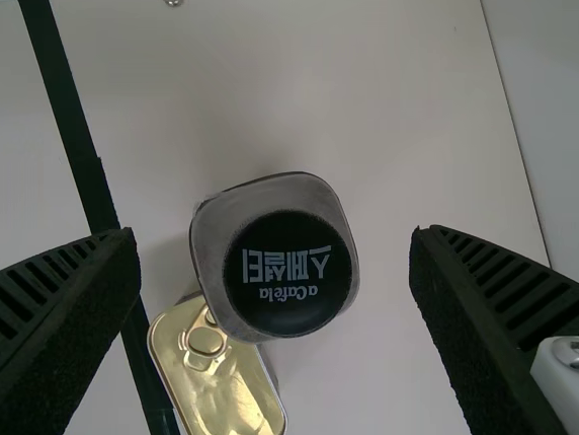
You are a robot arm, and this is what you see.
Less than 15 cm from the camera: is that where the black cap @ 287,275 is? yes
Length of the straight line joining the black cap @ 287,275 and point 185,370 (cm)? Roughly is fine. roughly 15 cm
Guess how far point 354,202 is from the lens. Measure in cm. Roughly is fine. roughly 29 cm
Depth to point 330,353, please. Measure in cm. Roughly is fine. roughly 29 cm
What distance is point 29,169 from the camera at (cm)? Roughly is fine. roughly 27 cm
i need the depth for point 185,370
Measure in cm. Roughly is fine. roughly 23 cm
